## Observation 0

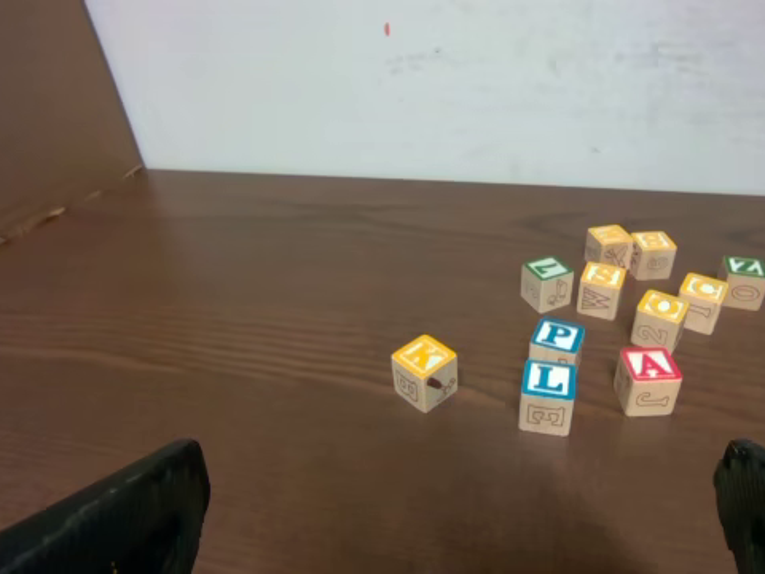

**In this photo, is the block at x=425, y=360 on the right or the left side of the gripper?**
left

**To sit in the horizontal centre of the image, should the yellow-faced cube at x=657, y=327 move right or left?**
left

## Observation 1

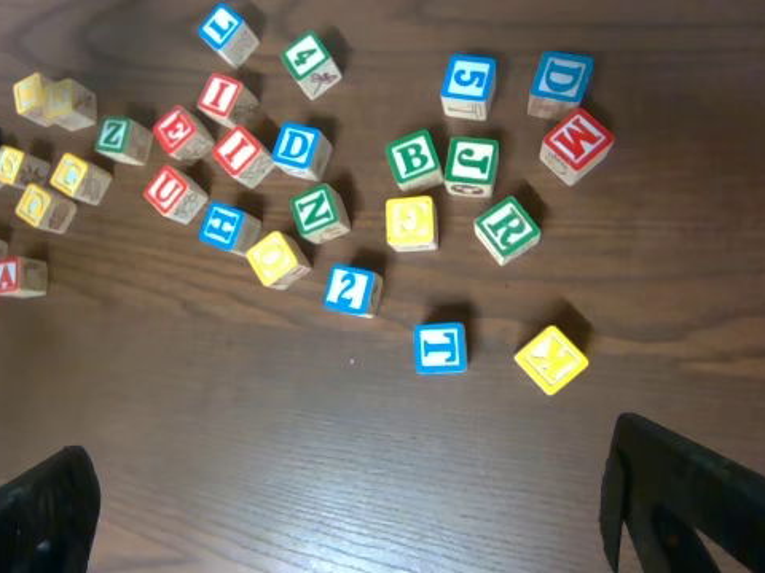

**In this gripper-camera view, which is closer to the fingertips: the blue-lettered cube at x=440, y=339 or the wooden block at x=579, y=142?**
the blue-lettered cube

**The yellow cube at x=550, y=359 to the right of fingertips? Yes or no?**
yes

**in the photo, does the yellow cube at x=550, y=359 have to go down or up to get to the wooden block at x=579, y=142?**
up

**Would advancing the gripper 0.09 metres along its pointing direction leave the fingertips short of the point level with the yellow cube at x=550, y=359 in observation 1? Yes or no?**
yes

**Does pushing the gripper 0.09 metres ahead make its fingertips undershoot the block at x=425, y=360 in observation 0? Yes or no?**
yes

